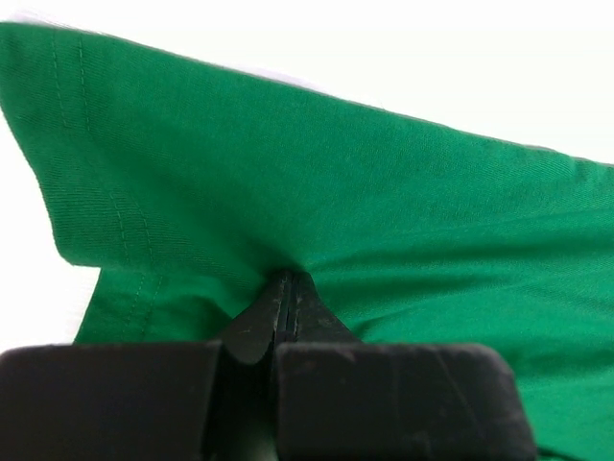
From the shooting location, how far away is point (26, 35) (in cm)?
9.7

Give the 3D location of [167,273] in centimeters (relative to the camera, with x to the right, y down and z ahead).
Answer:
(-5.2, 1.4, 13.7)

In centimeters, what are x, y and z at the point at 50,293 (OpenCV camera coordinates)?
(-9.7, 2.1, 13.9)

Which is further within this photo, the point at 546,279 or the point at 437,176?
the point at 546,279

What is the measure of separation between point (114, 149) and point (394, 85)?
0.292 ft

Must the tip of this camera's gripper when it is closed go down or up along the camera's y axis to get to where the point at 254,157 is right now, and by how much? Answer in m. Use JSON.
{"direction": "up", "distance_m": 0.042}

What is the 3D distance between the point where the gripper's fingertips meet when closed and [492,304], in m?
0.093

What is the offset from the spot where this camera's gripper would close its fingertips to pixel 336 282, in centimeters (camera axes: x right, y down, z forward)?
(1.7, 0.3, 0.4)

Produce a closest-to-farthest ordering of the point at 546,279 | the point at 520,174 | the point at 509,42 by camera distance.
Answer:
the point at 509,42
the point at 520,174
the point at 546,279

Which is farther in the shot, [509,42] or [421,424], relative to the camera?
[509,42]

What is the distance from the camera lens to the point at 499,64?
120 mm

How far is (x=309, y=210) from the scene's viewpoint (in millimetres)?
132

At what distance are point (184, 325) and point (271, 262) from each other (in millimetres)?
44

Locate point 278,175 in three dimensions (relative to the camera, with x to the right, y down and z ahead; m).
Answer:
(-0.010, -0.020, 0.125)

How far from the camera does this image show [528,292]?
0.169m

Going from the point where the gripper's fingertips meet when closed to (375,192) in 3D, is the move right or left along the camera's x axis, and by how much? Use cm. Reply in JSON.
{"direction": "right", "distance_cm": 2.9}

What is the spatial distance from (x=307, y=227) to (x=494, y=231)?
80 millimetres

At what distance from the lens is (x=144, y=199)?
123mm

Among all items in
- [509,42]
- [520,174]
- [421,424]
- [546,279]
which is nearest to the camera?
[421,424]

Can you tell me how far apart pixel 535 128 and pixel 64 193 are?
0.529 feet

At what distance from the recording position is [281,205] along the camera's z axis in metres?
0.130

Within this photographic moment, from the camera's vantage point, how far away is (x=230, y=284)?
0.144m

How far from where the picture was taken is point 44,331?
14.8cm

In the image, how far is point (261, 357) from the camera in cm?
6.5

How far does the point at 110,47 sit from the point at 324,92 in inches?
2.41

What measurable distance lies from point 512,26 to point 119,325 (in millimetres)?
173
